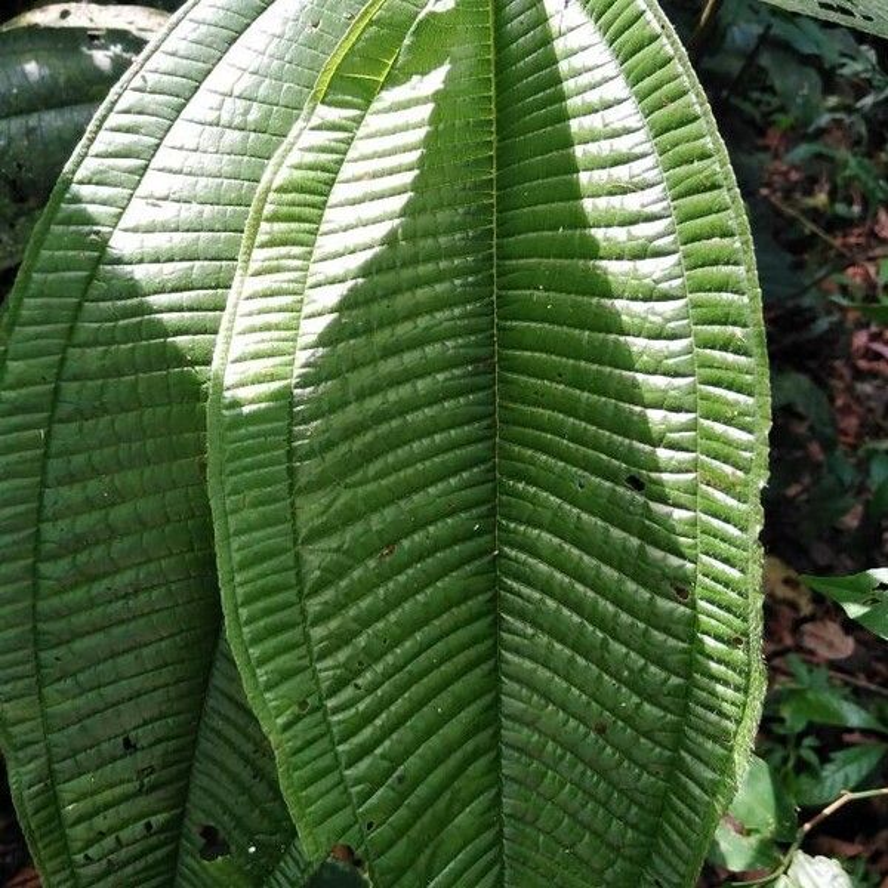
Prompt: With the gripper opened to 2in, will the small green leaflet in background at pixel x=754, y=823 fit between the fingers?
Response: yes

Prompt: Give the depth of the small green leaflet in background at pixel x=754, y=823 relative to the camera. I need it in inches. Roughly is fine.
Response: Close to 34in.

